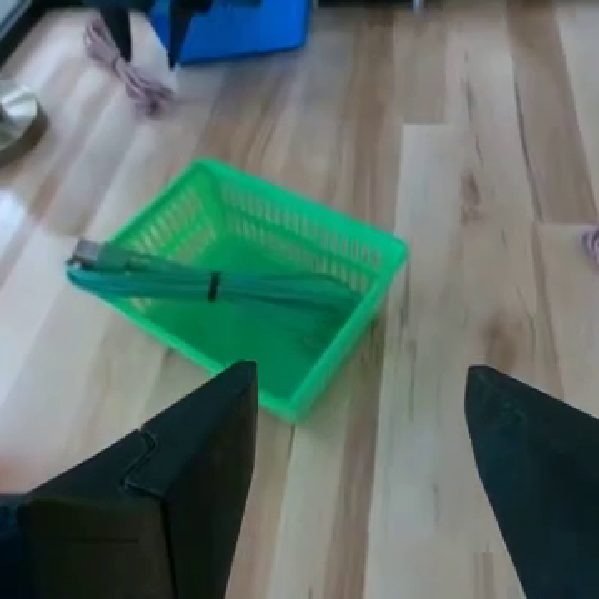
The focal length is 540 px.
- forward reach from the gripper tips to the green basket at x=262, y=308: 18.9 cm
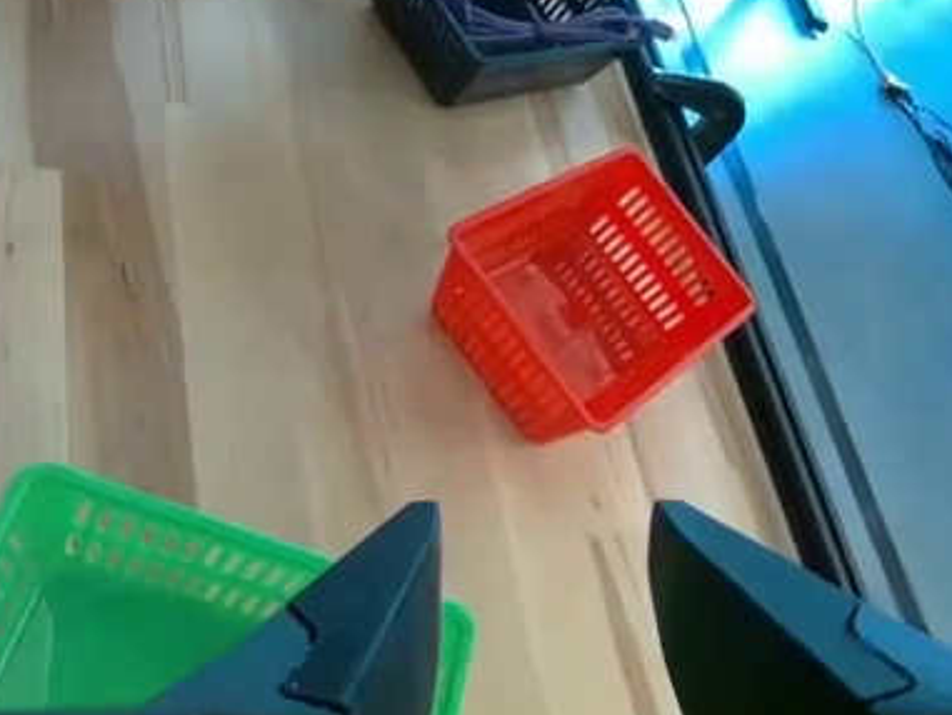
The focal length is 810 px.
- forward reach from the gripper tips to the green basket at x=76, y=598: 13.5 cm
